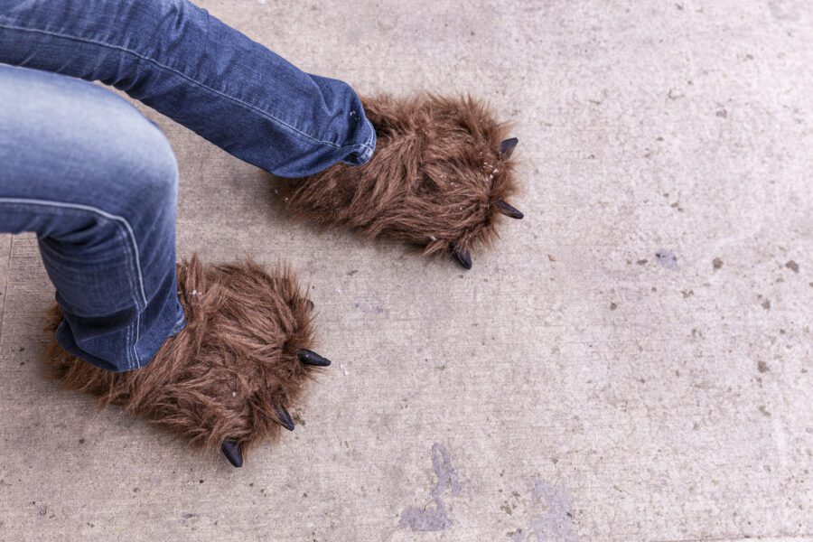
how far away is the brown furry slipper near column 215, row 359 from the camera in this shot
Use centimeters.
111.3 cm

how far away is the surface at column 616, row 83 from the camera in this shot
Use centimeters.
137.6 cm

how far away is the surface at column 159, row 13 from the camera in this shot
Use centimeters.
101.0 cm

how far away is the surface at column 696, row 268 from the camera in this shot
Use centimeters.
127.6 cm

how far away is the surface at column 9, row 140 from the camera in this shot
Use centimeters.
81.9 cm

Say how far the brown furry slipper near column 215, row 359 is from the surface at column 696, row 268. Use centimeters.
65.0 cm

